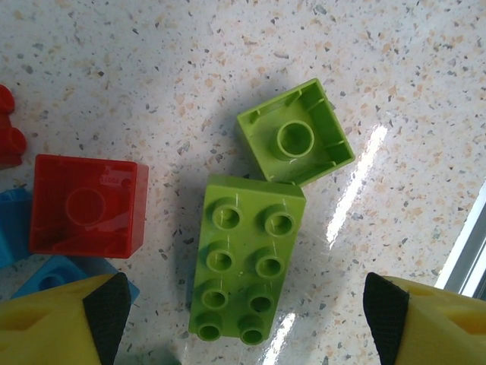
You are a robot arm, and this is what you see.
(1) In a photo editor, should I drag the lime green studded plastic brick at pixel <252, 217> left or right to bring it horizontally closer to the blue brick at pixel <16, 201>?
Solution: Left.
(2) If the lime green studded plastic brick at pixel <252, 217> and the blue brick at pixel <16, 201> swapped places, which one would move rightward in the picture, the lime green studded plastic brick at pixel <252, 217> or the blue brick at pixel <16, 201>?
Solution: The blue brick.
